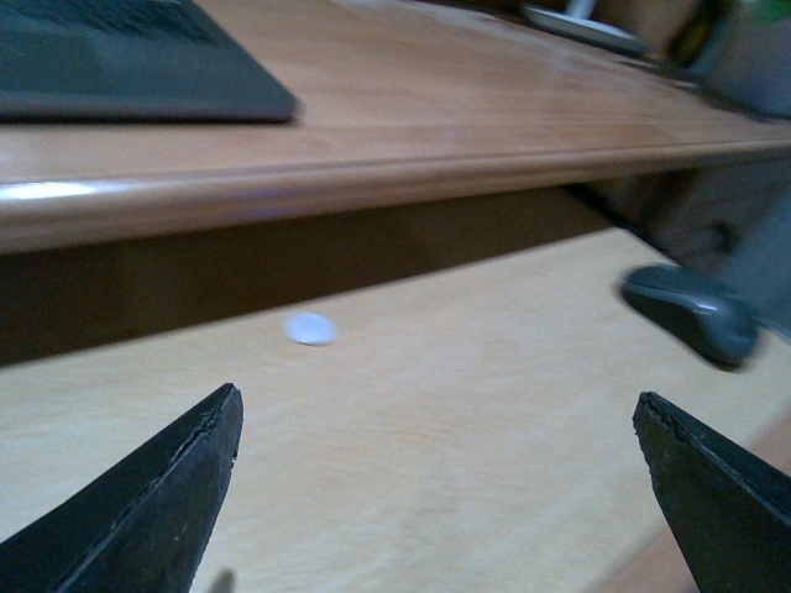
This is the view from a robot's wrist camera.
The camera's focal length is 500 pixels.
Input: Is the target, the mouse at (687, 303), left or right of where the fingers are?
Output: right
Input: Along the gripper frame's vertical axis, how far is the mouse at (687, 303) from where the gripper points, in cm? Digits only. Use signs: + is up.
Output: -10.2
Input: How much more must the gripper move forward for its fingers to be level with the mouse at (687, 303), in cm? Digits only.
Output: 22.0
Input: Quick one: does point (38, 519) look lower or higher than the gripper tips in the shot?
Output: lower
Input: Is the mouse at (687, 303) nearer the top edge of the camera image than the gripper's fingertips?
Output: yes
